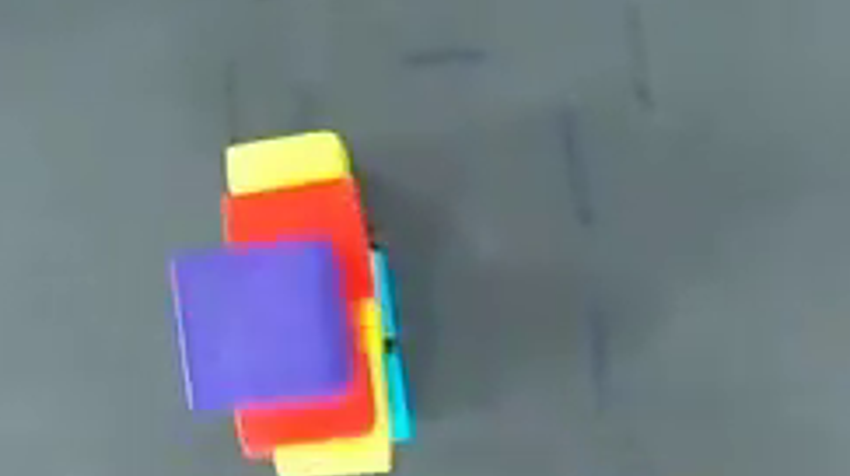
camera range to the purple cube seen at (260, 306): 13.9 cm
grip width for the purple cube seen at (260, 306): 3.3 cm
